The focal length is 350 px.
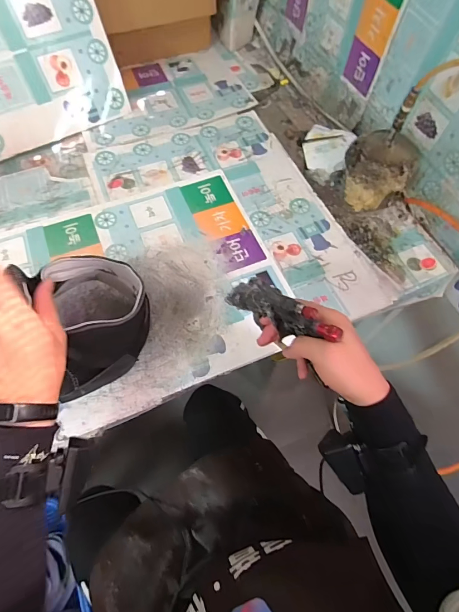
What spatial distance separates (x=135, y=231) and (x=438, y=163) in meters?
0.545

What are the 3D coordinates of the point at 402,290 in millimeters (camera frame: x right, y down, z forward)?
(292, -27, 588)

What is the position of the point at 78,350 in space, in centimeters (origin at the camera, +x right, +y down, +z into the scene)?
(-18.1, 5.3, 41.9)

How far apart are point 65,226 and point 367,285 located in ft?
1.787

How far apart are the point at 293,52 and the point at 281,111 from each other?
0.171 metres

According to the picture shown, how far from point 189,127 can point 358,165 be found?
391mm

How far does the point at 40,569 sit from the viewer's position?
0.333m

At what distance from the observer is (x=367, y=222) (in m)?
0.652

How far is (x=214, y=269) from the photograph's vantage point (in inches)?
23.63

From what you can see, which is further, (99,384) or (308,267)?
(308,267)

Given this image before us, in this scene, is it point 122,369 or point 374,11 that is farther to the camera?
point 374,11

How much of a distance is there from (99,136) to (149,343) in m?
0.505

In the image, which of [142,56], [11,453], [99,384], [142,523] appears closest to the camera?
[11,453]

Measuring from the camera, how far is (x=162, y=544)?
636mm

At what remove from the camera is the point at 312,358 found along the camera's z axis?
0.354 metres

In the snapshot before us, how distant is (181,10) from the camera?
77.4cm

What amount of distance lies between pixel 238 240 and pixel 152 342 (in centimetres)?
23.8

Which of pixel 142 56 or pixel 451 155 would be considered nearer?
pixel 451 155

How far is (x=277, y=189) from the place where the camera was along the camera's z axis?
0.690 m

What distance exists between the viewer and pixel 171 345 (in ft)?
1.746

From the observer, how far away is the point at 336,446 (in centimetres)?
37.3

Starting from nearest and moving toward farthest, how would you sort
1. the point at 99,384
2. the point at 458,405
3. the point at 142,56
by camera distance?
1. the point at 99,384
2. the point at 458,405
3. the point at 142,56

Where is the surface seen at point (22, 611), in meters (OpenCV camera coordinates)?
(-0.183, 0.270, 0.307)
